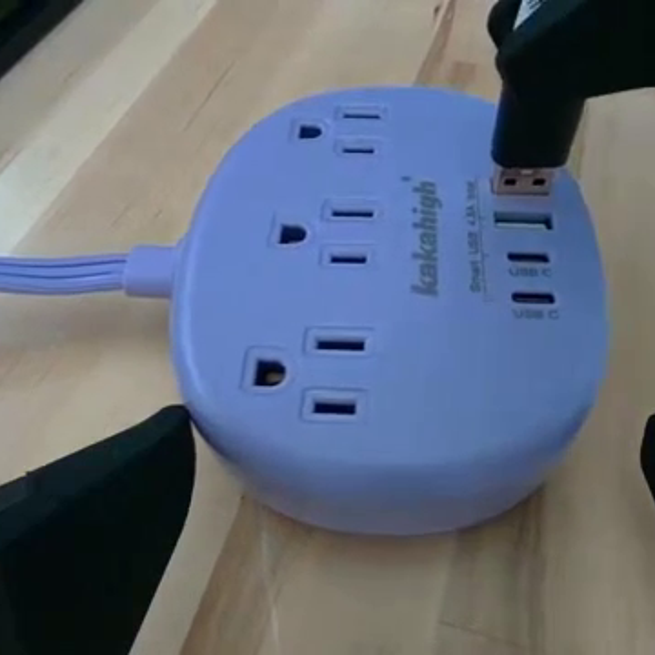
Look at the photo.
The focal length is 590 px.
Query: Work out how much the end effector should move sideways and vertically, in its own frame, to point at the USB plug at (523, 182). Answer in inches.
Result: 0.8 inches to the right and 1.7 inches up
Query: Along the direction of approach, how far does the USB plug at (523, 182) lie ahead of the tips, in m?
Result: 0.027 meters
